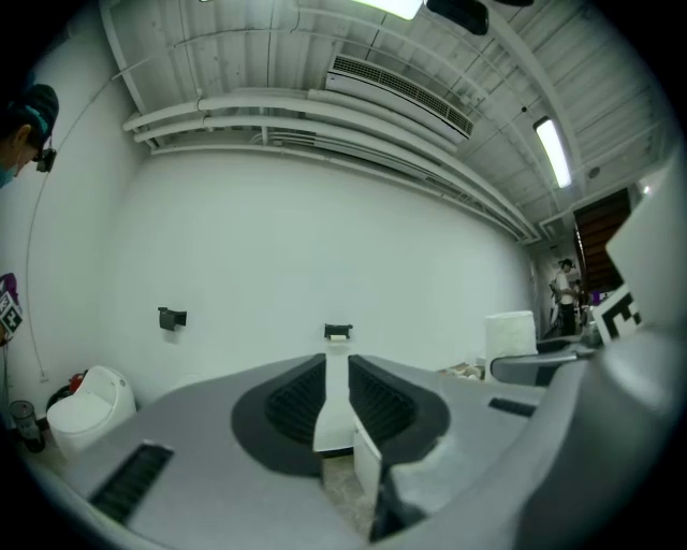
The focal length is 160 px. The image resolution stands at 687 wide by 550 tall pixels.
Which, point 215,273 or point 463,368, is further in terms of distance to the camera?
point 463,368

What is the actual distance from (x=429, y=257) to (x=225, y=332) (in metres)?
1.788

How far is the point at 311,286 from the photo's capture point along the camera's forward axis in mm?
1092

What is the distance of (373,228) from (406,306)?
0.717 metres

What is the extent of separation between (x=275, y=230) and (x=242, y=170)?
0.660 meters

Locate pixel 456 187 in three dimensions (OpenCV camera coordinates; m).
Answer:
(1.349, -1.041, 1.565)

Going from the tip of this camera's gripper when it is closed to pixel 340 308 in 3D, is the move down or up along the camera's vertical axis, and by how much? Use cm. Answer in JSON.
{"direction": "down", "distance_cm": 18.9}

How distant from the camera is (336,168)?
1345 mm

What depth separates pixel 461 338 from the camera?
1.441 m

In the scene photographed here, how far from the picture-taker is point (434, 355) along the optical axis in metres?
1.300

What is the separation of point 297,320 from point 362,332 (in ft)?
1.532

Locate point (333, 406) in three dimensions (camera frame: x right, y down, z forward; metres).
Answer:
(-0.075, 0.952, 0.973)

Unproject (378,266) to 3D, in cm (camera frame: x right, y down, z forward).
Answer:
(27.7, -6.0, 127.2)

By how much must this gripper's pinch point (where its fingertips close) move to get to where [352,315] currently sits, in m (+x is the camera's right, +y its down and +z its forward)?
(0.056, 0.241, 1.029)

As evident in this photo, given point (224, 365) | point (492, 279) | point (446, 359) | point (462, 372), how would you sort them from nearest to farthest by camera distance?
1. point (224, 365)
2. point (462, 372)
3. point (446, 359)
4. point (492, 279)

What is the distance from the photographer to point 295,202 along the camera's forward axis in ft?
3.836

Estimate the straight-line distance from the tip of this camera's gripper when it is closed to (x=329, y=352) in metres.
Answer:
1.058

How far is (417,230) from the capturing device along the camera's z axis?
4.862ft

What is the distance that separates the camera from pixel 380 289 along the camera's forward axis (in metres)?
1.240

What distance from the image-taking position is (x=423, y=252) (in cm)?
145.1

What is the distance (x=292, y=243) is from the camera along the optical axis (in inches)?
43.58

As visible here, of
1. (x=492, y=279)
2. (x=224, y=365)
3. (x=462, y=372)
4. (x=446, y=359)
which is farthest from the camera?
(x=492, y=279)

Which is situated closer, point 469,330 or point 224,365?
point 224,365

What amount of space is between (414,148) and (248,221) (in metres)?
1.543

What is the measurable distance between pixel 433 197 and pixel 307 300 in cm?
182.4

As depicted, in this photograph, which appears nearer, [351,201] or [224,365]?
[224,365]

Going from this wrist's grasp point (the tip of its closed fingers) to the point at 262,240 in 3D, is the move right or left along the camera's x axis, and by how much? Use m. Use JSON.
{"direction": "left", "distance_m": 0.576}
